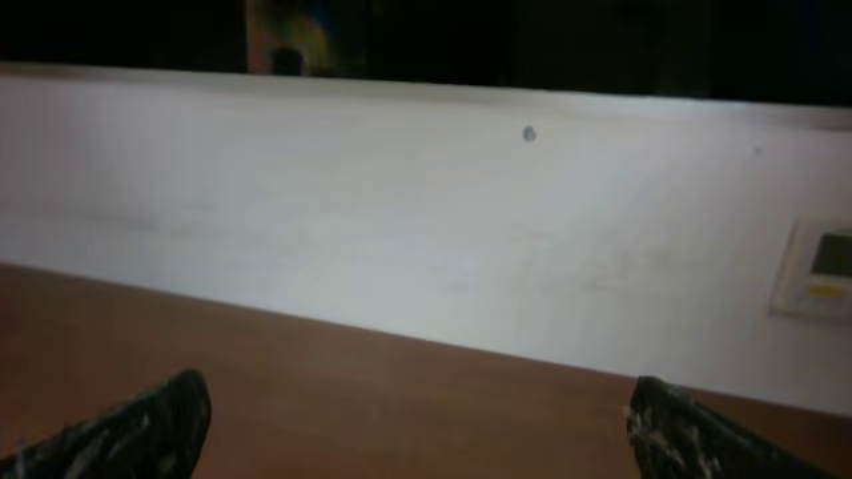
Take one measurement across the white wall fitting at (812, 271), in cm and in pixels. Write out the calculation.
Real size ≈ 13.0 cm
Edges: (810, 318), (816, 220)
Size in the image = √((816 − 810)² + (318 − 220)²) = 98 px
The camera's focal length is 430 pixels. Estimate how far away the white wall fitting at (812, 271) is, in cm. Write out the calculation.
Depth = focal length × real size / size in the image = 430 × 13.0 / 98 = 57.0 cm
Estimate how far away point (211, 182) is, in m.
0.73
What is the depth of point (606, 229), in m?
0.60
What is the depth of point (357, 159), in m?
0.66
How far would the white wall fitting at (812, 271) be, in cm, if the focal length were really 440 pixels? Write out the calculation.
Depth = focal length × real size / size in the image = 440 × 13.0 / 98 = 58.4 cm
